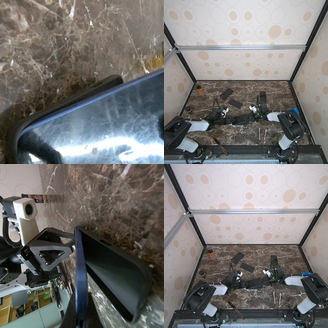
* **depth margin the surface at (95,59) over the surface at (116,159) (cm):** 6
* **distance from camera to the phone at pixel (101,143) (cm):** 12
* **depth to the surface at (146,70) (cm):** 36
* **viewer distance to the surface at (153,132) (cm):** 15
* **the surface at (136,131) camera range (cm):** 14
